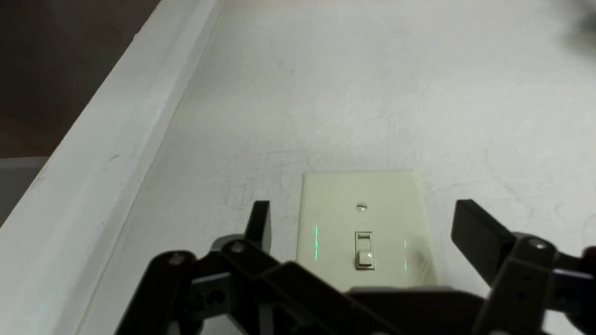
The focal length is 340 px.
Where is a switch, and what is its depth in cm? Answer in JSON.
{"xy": [365, 218], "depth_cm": 21.4}
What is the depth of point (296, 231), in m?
0.218
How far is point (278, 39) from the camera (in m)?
0.368
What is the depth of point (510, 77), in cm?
28.3
